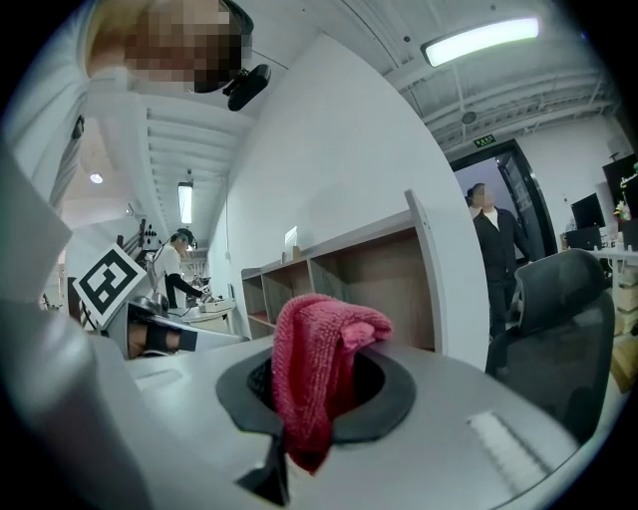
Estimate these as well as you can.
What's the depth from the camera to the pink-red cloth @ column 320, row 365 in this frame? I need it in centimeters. 6.7 centimeters
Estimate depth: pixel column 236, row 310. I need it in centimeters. 151.1 centimeters
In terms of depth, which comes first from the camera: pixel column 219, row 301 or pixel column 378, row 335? Pixel column 378, row 335
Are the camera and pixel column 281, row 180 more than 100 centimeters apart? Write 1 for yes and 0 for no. 0
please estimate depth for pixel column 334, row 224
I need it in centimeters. 48.3 centimeters
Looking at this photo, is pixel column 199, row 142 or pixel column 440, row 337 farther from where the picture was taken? Pixel column 199, row 142
